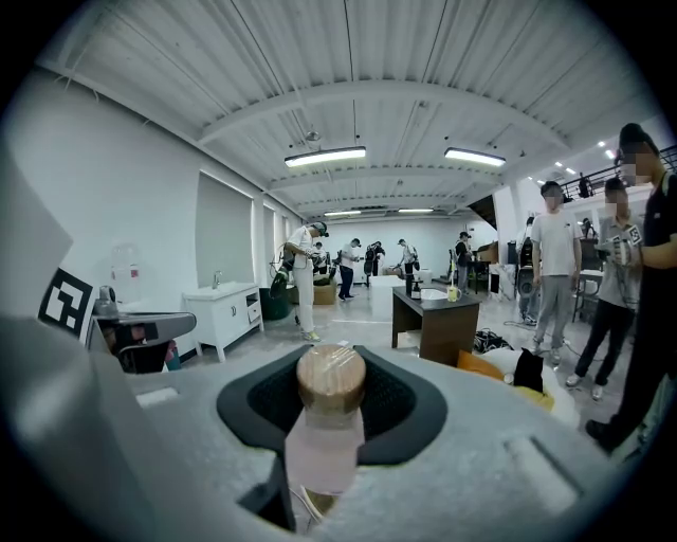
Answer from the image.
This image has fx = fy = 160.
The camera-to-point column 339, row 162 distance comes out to 2.70 m.
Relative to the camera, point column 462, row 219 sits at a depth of 4.49 m.
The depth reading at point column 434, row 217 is 4.69 m.
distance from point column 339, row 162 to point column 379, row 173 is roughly 0.82 m
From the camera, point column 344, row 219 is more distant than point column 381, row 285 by 2.34 m.
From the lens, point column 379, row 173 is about 2.85 m away.
